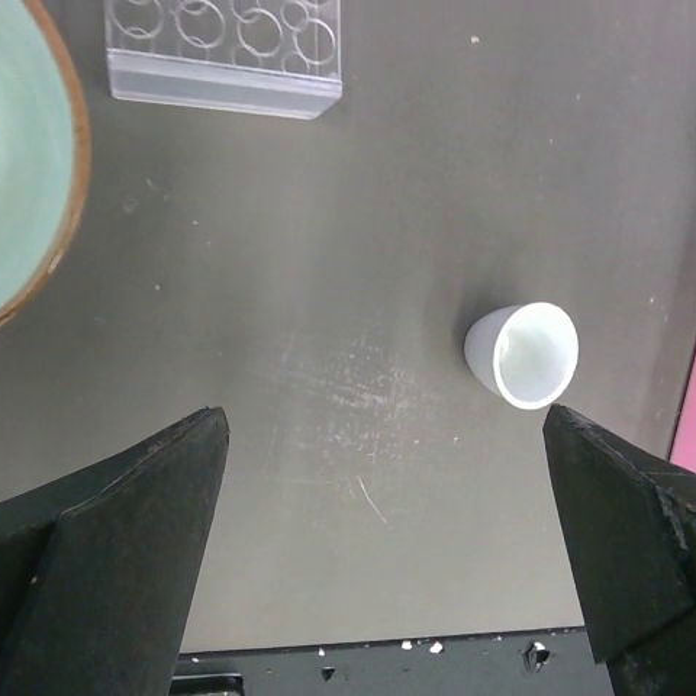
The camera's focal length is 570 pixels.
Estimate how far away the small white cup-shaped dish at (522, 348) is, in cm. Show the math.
Physical span ≈ 4.8 cm
Opposite edges: (479, 379), (576, 330)
Apparent span = √((576 - 479)² + (379 - 330)²) = 109 px
Depth = focal length · physical span / apparent span = 570 · 4.8 / 109 = 25.1 cm
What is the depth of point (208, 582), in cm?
23.6
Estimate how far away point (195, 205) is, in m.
0.217
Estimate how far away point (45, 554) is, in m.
0.072
